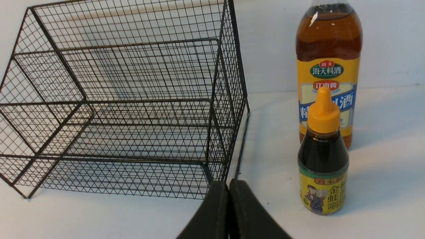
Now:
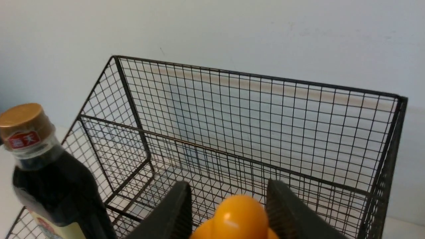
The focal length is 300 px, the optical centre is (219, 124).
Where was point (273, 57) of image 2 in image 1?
out of view
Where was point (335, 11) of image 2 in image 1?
out of view
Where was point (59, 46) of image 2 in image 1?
out of view
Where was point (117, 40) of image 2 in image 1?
out of view
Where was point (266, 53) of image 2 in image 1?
out of view
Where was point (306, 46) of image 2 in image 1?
out of view
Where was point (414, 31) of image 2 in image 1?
out of view
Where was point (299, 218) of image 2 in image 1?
on the gripper
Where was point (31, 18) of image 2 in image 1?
out of view
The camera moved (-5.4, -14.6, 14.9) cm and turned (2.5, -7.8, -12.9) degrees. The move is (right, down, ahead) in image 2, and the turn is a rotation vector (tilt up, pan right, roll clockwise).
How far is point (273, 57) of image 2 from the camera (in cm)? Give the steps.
In image 1: out of view, so can't triangulate
Depth: about 36.9 cm
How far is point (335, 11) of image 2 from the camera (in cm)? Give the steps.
In image 1: out of view, so can't triangulate
Depth: about 31.1 cm
